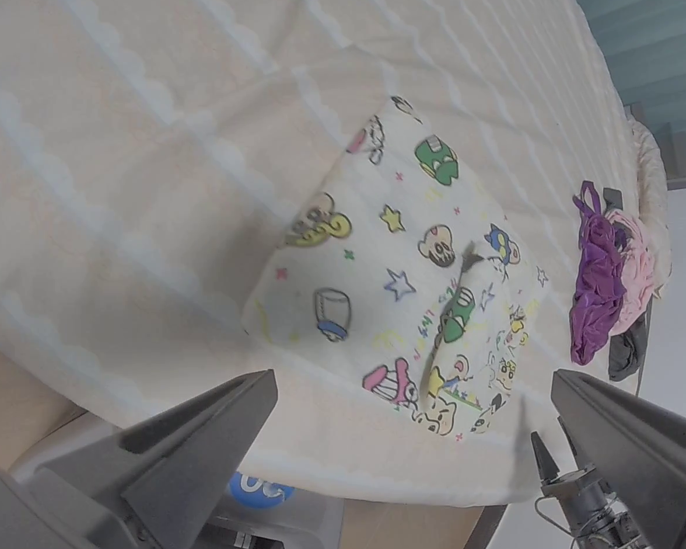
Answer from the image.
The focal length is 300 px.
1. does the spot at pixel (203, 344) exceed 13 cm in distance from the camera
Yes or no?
Yes
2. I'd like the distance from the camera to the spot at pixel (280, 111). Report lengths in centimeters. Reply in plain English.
The range from the camera to the spot at pixel (280, 111) is 20 cm.
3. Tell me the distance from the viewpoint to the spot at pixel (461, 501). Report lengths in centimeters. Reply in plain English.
Measured from the camera, the spot at pixel (461, 501) is 32 cm away.
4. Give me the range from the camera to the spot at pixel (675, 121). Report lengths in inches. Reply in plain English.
From where the picture was taken, the spot at pixel (675, 121) is about 34 in away.
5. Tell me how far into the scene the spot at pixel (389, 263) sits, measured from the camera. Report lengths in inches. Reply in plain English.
Measured from the camera, the spot at pixel (389, 263) is 8 in away.
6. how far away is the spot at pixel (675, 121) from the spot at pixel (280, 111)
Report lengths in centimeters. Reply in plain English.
The Euclidean distance from the spot at pixel (280, 111) to the spot at pixel (675, 121) measures 206 cm.
